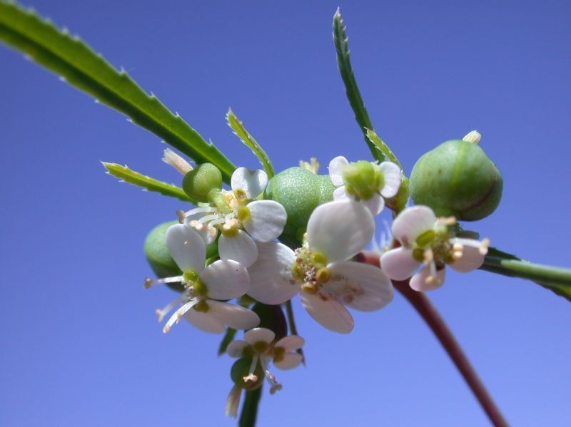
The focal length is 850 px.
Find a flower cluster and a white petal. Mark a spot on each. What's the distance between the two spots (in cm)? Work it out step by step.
Flower cluster: pixel (300, 263), depth ≈ 4.1 cm
White petal: pixel (359, 286), depth ≈ 4.1 cm
Offset across the image ≈ 0.3 cm
Depth offset = 4.1 − 4.1 = 0.0 cm
Total distance = √(offset across the image² + depth offset²) = √(0.3² + 0.0²) = 0.3 cm
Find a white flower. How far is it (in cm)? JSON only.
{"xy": [324, 267], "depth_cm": 4.1}
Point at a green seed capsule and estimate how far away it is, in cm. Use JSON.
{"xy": [457, 181], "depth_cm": 4.0}
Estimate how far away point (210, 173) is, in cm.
4.4
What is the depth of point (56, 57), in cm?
3.9
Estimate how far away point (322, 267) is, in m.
0.04
